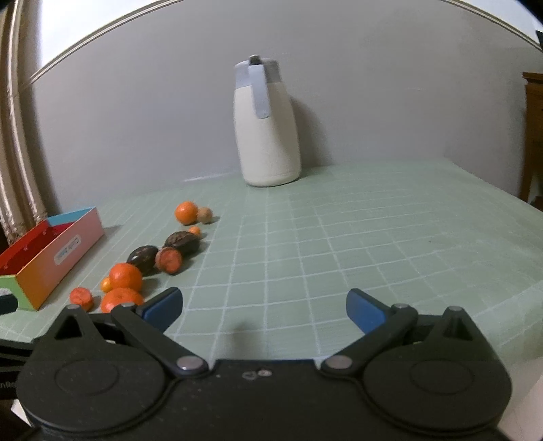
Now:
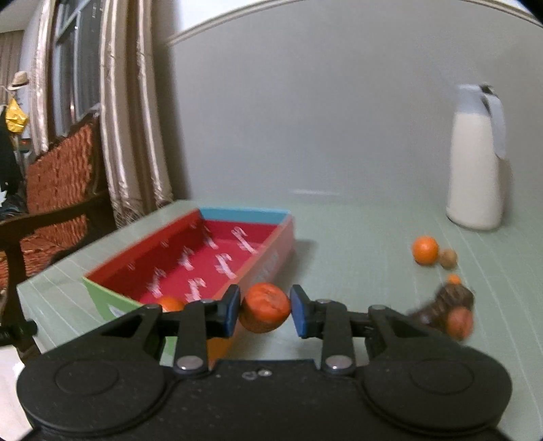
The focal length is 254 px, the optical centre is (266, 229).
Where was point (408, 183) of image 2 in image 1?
[214, 160]
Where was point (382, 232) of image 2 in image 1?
[174, 207]
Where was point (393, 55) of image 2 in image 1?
[190, 55]
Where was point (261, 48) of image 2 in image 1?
[92, 75]
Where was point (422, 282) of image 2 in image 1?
hidden
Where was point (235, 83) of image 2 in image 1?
[77, 109]
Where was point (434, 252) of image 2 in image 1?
[189, 213]
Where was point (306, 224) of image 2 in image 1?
[124, 214]
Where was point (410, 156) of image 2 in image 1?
[211, 137]
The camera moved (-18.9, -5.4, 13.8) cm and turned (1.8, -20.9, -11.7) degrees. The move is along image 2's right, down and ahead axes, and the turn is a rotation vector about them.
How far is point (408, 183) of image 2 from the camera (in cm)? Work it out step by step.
Same point in image 1: (214, 160)
Lens distortion: too large to triangulate
Depth by eye ≈ 50.7 cm
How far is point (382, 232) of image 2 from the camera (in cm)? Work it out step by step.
Same point in image 1: (174, 207)
Lens distortion: too large to triangulate
Depth by eye ≈ 40.3 cm
